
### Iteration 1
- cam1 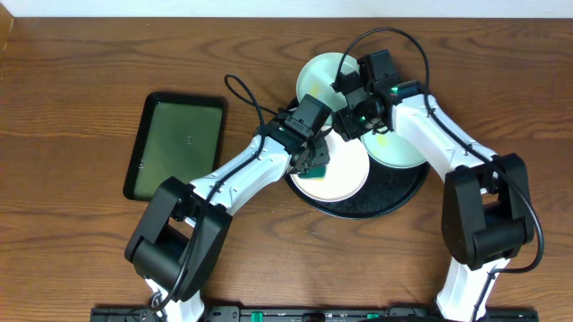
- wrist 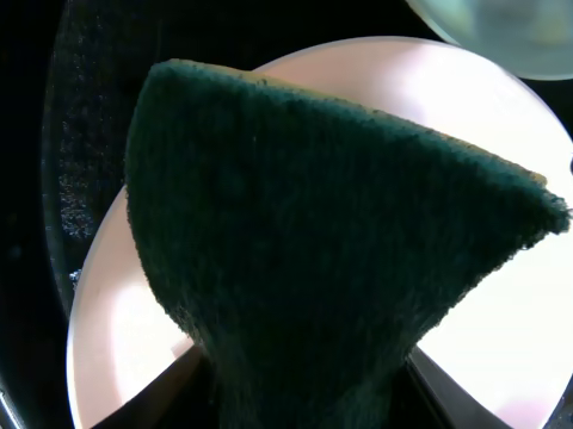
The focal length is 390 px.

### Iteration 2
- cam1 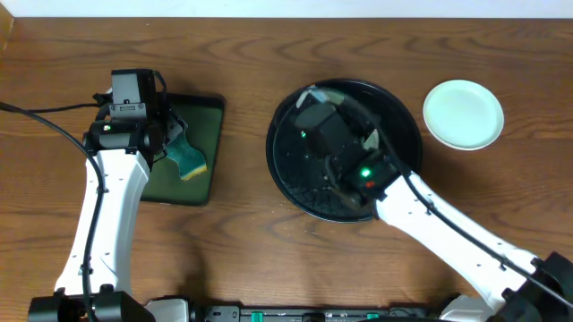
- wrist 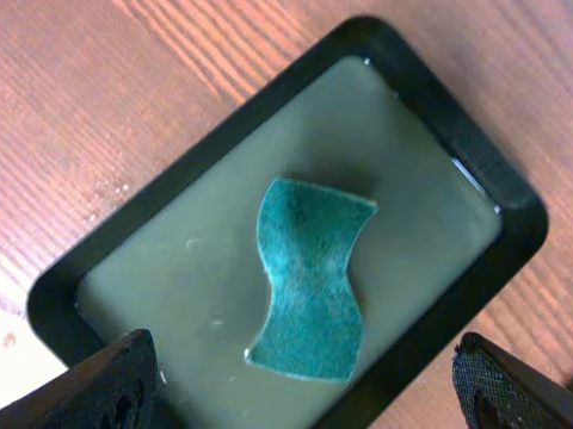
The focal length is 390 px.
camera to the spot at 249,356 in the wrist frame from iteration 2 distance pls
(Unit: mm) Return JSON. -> {"result_mm": 230}
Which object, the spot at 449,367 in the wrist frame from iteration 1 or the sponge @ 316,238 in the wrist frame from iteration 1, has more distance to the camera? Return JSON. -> {"result": "spot at 449,367 in the wrist frame from iteration 1"}
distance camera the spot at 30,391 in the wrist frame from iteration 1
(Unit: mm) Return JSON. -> {"result_mm": 120}
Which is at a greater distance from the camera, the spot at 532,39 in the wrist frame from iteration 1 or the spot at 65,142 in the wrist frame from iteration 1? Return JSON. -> {"result": "spot at 532,39 in the wrist frame from iteration 1"}
